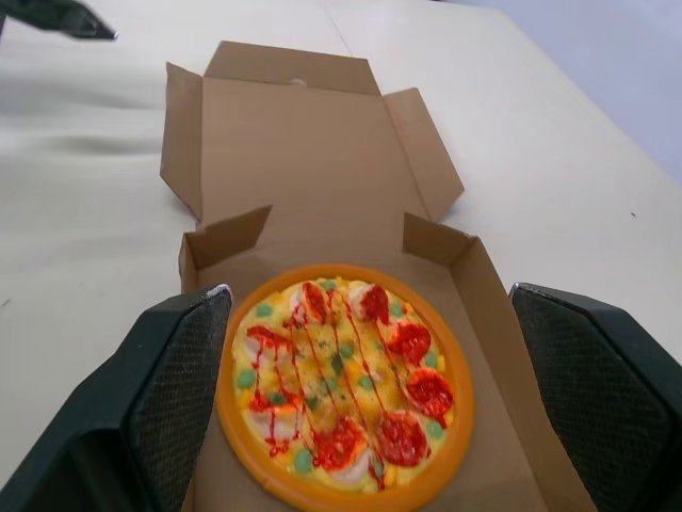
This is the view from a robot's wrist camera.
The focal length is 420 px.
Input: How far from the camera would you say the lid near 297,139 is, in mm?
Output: 417 millimetres
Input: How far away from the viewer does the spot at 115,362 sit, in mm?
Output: 64 millimetres
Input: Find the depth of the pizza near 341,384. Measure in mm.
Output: 258 millimetres
